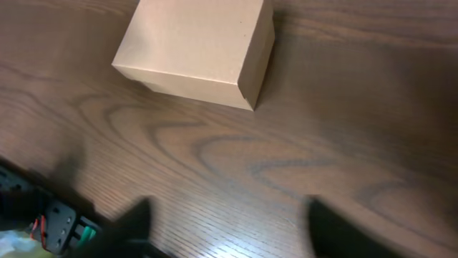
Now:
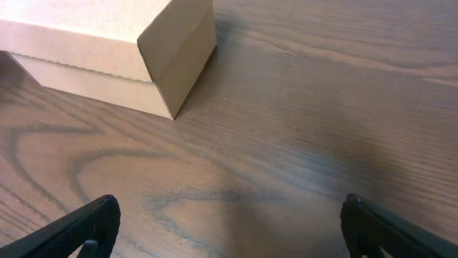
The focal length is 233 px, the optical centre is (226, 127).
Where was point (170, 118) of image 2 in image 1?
[251, 110]
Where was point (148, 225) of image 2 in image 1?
[252, 182]
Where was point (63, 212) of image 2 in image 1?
[200, 177]
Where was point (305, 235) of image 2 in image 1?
[350, 185]
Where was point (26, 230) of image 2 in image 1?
[183, 187]
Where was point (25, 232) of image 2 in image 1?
[183, 188]
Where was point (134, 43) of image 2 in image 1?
[235, 84]
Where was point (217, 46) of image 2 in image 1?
[275, 41]
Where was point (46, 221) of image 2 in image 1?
[192, 182]
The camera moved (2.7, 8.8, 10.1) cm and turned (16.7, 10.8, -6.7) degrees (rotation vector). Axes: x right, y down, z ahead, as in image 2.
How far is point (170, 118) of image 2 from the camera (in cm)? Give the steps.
In image 1: (251, 110)
Lens distortion: small
Corrected for the turn = (251, 110) rotated by (-16.7, -10.8, 6.7) degrees = (205, 179)
Disparity in y = 179 - 118 = 61 px
Pixels from centre = 179 - 127 = 52 px
Depth = (focal length · move down - pixels from centre · move ahead) / disparity = (233 · 8.8 - 52 · 10.1) / 61 = (2050.4 - 525.2) / 61 = 1525.2 / 61 = 25.0 cm
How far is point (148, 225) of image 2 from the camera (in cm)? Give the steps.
In image 1: (252, 182)
Lens distortion: small
Corrected for the turn = (252, 182) rotated by (-16.7, -10.8, 6.7) degrees = (196, 262)
Disparity in x = 196 - 148 = 48 px
Pixels from centre = 196 - 226 = -30 px
Depth = (focal length · move right - pixels from centre · move ahead) / disparity = (233 · 2.7 - (-30) · 10.1) / 48 = (629.1 - (-303)) / 48 = 932.1 / 48 = 19.4 cm
